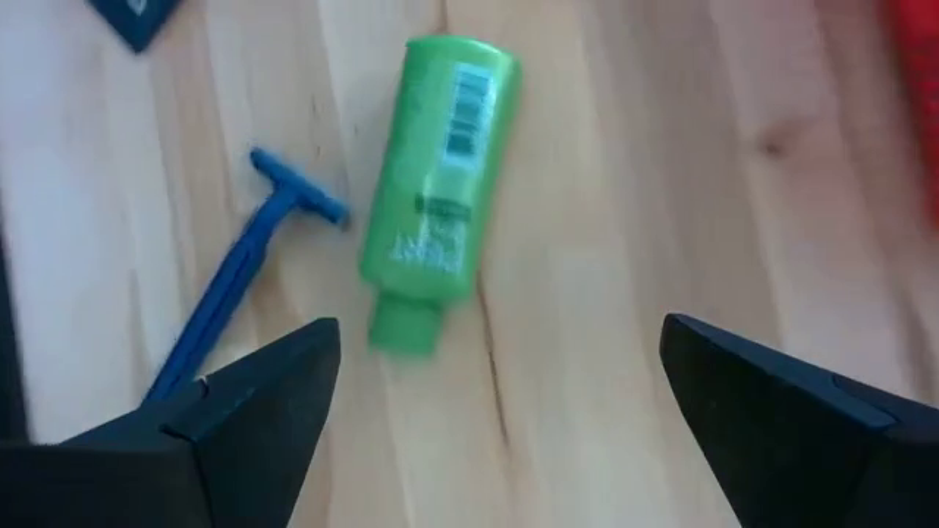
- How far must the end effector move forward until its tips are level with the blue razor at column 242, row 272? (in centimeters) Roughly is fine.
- ~5 cm
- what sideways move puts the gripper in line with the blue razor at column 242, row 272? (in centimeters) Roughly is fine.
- left 9 cm
